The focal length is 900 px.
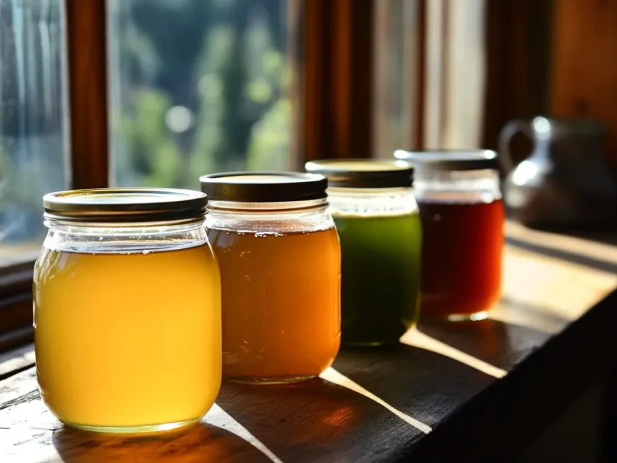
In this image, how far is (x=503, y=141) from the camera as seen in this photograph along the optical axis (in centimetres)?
173

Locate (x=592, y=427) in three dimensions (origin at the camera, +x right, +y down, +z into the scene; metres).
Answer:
(0.56, 0.39, 1.77)

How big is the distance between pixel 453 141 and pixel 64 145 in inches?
45.8

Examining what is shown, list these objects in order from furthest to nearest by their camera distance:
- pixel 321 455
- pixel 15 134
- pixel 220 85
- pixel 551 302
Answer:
pixel 220 85 > pixel 551 302 > pixel 15 134 > pixel 321 455

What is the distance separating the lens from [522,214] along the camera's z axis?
1736mm

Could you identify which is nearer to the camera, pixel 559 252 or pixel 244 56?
pixel 559 252

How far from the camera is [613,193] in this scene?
174 centimetres

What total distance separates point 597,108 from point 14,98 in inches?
56.5

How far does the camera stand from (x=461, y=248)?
0.98 metres

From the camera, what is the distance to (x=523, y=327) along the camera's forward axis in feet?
3.33

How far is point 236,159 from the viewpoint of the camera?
6.46ft

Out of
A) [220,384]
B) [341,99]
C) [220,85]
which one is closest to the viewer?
[220,384]

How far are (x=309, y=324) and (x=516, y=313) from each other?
1.36ft

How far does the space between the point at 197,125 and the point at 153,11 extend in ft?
1.17

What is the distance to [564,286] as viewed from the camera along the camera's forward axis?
126 centimetres

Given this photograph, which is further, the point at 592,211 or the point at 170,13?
the point at 170,13

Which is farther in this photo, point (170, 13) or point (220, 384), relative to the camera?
point (170, 13)

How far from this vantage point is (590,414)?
1.77 meters

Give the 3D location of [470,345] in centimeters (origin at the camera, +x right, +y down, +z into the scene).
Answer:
(17, 12, 94)

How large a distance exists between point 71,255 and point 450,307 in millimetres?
502

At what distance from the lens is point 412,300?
2.94 feet

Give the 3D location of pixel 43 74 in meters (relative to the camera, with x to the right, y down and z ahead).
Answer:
(-0.29, -0.17, 0.98)

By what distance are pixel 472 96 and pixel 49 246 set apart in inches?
60.3
